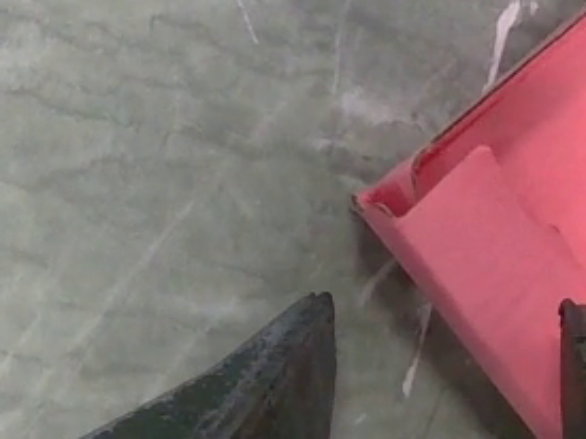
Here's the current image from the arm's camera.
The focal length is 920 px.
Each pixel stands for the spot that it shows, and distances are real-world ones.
From the spot at pixel (457, 250), how far is the spot at pixel (103, 96)? Tell me briefly.
Roughly 6.5 cm in a straight line.
For my depth test, please say which of the spot at pixel (437, 99) and the spot at pixel (457, 250) is the farther object. Tell me briefly.
the spot at pixel (437, 99)
Looking at this photo, what's the depth of the spot at pixel (290, 15)? Answer in a sentence.
Its depth is about 17.3 cm.
In this picture, how far from the camera is the spot at pixel (378, 188)? Tell me briefly.
Roughly 16.0 cm.
What's the z-distance of the spot at pixel (103, 96) from the camera? Answer in a sentence.
It's roughly 16.4 cm from the lens.
